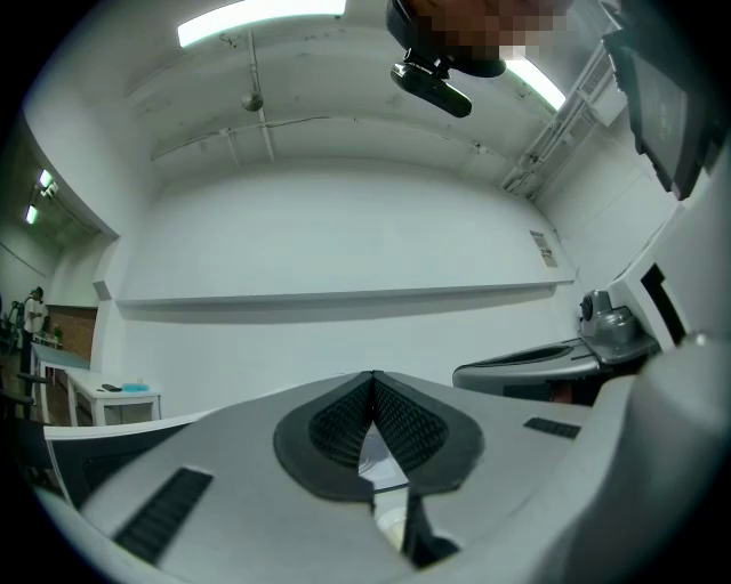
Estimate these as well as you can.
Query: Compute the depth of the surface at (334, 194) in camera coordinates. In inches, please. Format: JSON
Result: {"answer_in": 53.4}
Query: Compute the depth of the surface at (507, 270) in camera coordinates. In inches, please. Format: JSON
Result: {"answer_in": 53.7}
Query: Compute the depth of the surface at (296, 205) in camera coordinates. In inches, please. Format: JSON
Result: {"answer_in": 49.5}
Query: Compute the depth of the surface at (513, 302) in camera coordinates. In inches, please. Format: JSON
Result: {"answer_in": 55.4}
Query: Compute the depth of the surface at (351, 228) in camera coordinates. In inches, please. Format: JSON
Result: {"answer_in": 48.9}
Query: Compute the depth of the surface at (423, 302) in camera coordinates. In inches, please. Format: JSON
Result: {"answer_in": 49.7}
